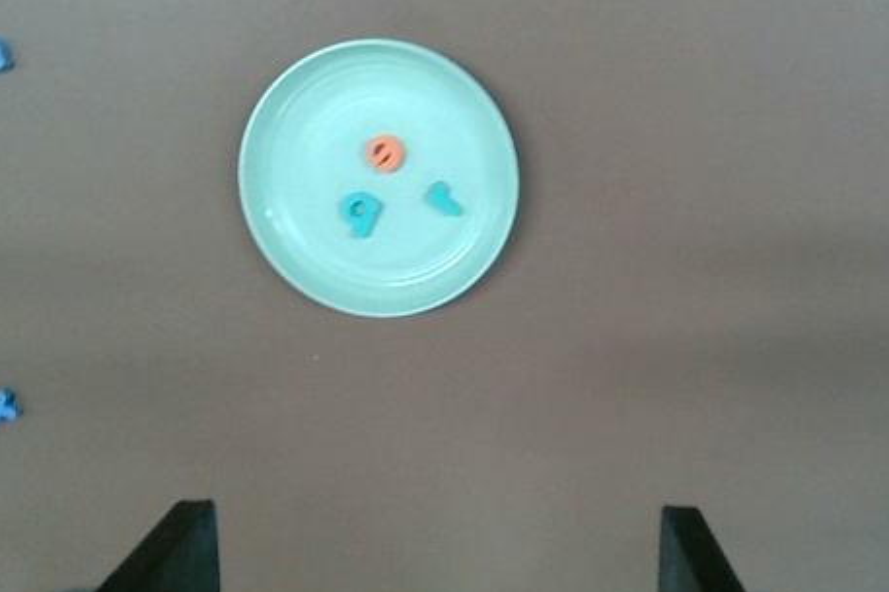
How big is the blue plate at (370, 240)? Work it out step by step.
Real size ≈ 19.9 cm
Edge pixels: (240, 178), (518, 178)
Size in the image = 518 - 240 = 278 px
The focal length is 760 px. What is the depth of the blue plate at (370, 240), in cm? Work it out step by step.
Depth = focal length * real size / size in the image = 760 * 19.9 / 278 = 54.4 cm
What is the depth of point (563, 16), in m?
0.529
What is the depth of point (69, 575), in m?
0.651
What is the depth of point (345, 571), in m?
0.644
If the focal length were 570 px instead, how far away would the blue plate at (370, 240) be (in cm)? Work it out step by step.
Depth = focal length * real size / size in the image = 570 * 19.9 / 278 = 40.8 cm
